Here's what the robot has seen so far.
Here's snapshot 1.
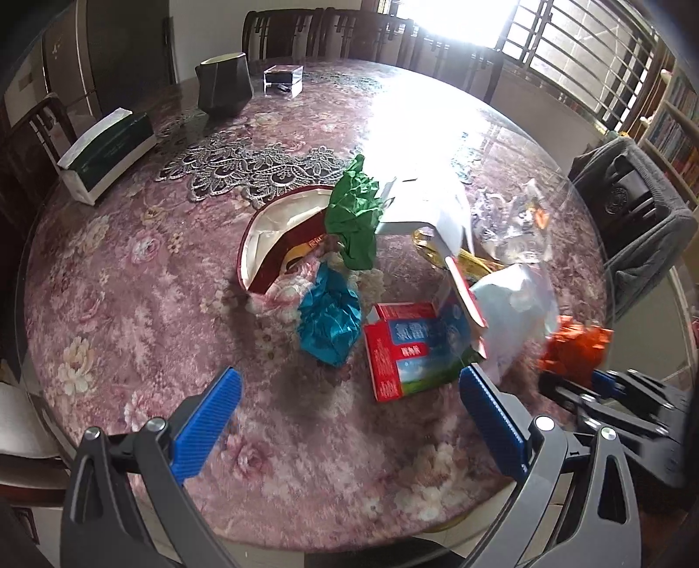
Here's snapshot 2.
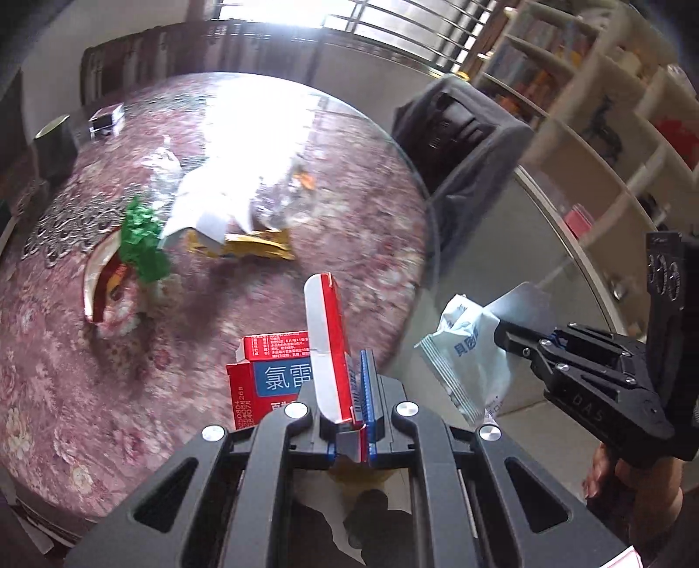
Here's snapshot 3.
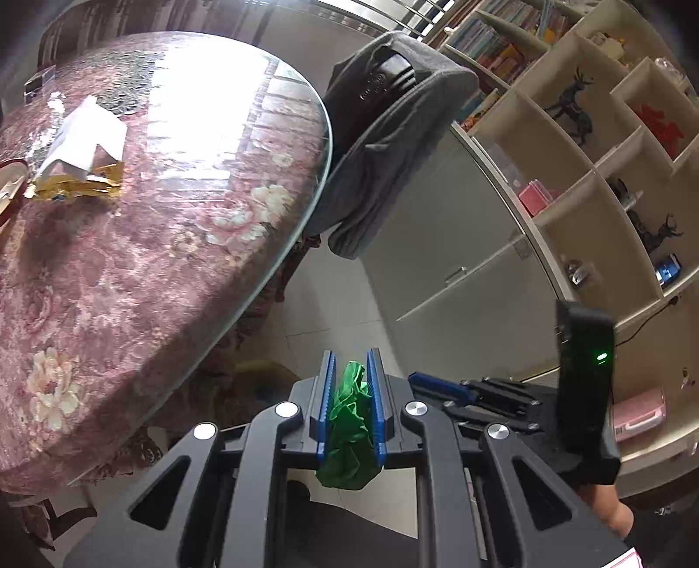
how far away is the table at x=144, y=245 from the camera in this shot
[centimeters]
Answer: 17.2
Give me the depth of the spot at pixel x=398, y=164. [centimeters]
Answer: 49.6
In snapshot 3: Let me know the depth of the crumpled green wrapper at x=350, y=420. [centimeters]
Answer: 10.0
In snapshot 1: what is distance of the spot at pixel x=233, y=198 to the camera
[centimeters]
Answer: 25.4
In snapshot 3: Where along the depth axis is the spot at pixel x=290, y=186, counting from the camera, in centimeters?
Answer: 28.2
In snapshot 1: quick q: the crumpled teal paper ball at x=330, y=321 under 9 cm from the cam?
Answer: Nope
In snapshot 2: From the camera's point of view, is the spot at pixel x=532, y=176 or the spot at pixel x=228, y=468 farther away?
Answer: spot at pixel x=532, y=176
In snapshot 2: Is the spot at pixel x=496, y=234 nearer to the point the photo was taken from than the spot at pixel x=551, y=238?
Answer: Nope
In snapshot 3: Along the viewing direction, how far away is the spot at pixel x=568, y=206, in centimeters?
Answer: 65.9
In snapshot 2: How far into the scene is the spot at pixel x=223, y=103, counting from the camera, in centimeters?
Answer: 47.7
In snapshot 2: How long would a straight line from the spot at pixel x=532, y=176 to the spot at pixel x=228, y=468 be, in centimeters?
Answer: 127.2
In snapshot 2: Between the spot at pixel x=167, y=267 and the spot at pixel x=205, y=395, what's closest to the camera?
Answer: spot at pixel x=205, y=395
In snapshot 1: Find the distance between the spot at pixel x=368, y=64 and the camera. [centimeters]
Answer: 66.1
